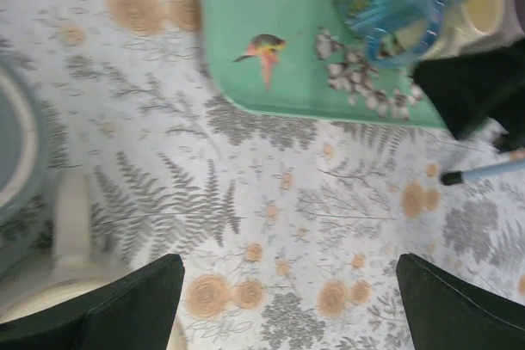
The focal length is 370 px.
> If the handle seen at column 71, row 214 slid into the light blue mug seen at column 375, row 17, which way would the light blue mug get knocked from the camera's view, left or right?
right
> Suppose the handle and the light blue mug were aligned directly in front of the lens, one behind the other. Which would be hidden, the handle or the light blue mug?
the light blue mug
> If the light blue mug were shoved sideways into the handle, which side of the light blue mug would take the hit, right or left, as the camera sees it?
left
